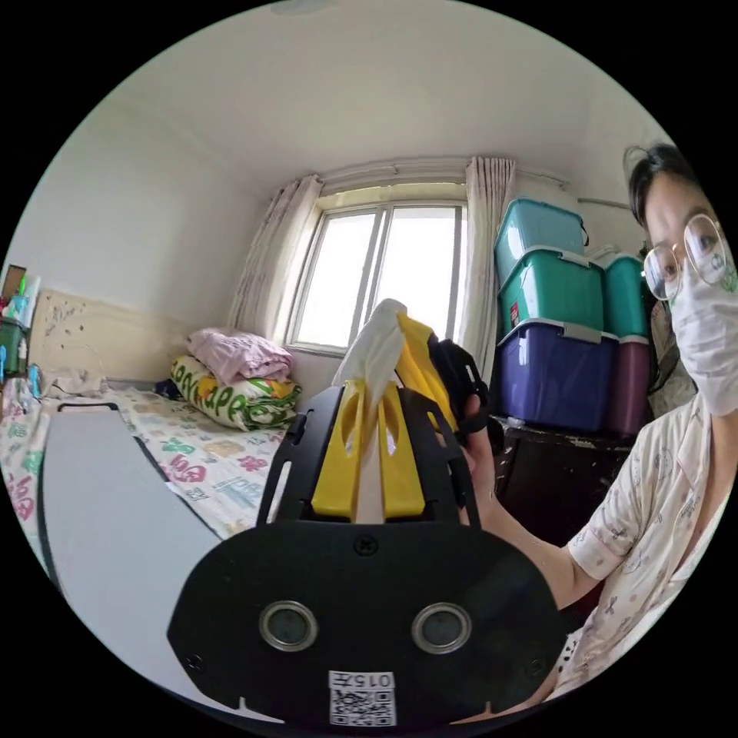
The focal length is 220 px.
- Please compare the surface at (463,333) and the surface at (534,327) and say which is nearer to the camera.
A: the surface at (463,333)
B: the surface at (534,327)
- B
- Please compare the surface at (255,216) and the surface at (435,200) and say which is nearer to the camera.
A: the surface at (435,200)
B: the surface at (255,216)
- A
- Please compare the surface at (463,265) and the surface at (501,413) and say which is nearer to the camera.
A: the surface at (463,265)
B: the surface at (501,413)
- B
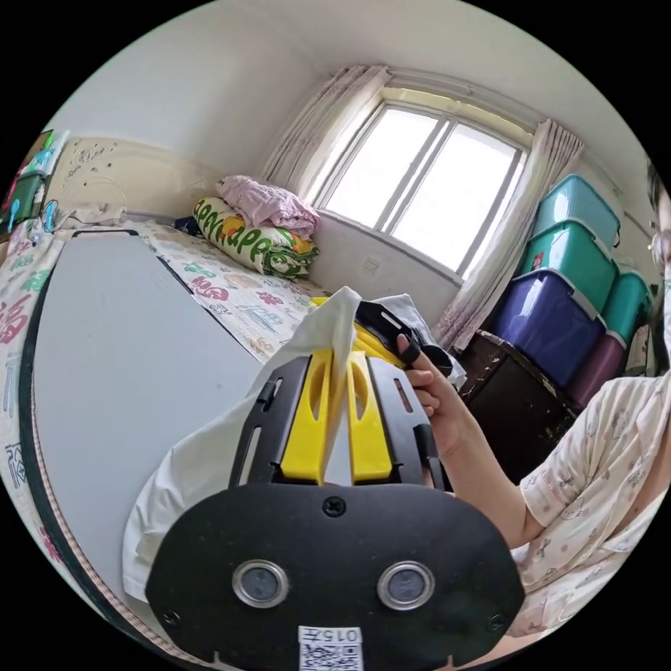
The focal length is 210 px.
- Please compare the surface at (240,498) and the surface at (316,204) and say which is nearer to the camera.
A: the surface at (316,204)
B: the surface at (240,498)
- B
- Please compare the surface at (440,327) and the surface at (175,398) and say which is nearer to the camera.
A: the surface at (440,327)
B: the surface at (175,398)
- B
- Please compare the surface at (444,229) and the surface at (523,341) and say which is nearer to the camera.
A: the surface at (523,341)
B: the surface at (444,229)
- A
